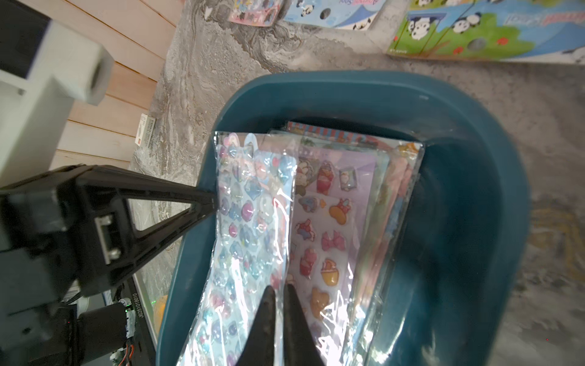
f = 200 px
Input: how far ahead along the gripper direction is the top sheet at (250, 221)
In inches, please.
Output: 1.7
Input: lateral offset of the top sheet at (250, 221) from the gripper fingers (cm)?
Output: 2.1 to the left
